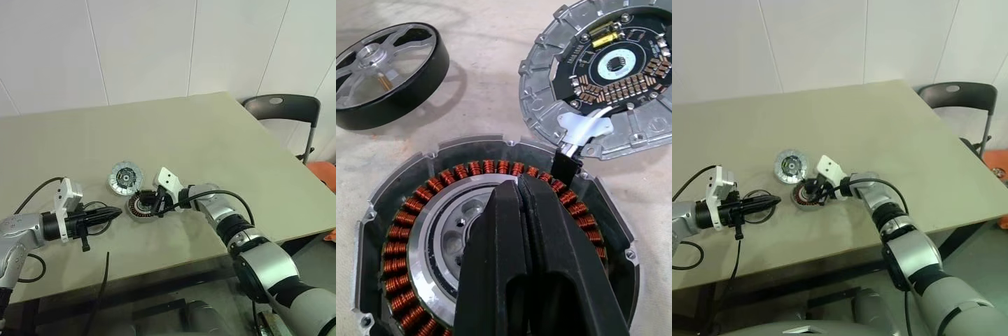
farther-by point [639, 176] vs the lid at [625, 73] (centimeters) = 2.7
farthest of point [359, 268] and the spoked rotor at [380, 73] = spoked rotor at [380, 73]
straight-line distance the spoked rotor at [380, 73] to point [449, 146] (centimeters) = 6.9
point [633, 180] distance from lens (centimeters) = 14.4
